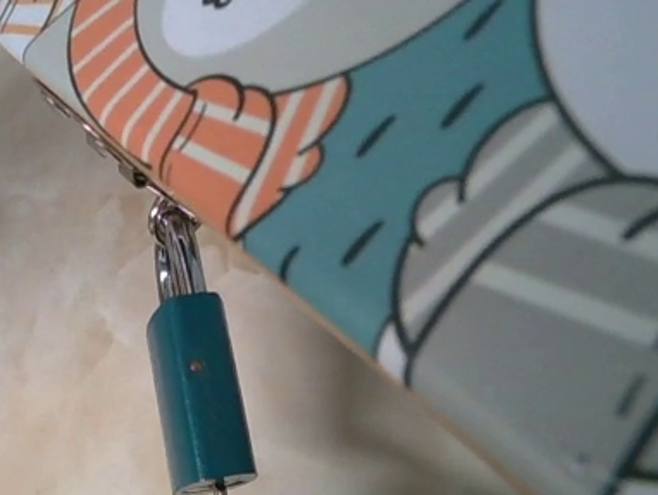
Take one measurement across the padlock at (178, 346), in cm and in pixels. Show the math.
True size ≈ 1.0 cm
Opposite edges: (151, 351), (227, 337)
Size in the image = √((227 - 151)² + (351 - 337)²) = 77 px
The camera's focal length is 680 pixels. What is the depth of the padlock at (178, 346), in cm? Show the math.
Depth = focal length · true size / size in the image = 680 · 1.0 / 77 = 8.8 cm
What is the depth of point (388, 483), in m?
0.110
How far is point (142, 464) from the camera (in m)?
0.141
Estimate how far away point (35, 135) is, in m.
0.218
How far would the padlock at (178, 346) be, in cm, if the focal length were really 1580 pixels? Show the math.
Depth = focal length · true size / size in the image = 1580 · 1.0 / 77 = 20.5 cm
